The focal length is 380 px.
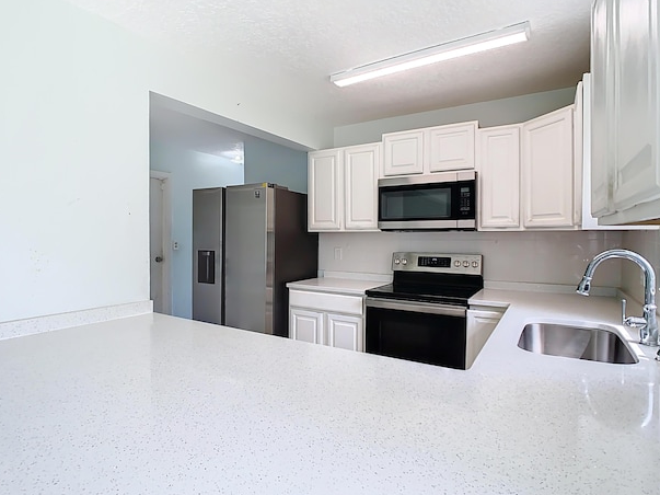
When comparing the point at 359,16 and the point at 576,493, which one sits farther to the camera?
the point at 359,16

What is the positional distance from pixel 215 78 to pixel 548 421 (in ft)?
7.84

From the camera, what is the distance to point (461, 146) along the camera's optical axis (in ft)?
8.97

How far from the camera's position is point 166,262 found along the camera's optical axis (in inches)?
180

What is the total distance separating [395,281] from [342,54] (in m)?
1.85

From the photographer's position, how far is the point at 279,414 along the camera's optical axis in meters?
0.81

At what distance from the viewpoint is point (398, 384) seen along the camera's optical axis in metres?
0.98

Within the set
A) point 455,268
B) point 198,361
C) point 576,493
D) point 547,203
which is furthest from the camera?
point 455,268

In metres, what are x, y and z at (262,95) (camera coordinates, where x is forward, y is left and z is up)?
(2.69, 0.49, 1.09)

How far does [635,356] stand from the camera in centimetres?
128

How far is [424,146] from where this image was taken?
2.86 meters

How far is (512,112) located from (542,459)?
2.88 metres

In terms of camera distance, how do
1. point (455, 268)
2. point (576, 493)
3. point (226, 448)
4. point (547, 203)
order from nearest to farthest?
point (576, 493) < point (226, 448) < point (547, 203) < point (455, 268)

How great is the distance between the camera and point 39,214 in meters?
1.54

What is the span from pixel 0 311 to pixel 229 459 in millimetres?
1362

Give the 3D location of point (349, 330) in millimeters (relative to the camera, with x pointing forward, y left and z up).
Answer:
(2838, -146, -619)

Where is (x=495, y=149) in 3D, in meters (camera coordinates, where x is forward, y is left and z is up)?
(2.63, -1.15, 0.68)

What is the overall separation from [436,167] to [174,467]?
8.59 ft

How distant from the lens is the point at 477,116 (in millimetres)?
3056

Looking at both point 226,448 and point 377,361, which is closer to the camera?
point 226,448

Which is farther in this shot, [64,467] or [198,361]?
[198,361]

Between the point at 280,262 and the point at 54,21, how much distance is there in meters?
2.06

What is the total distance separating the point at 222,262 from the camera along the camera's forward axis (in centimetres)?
328
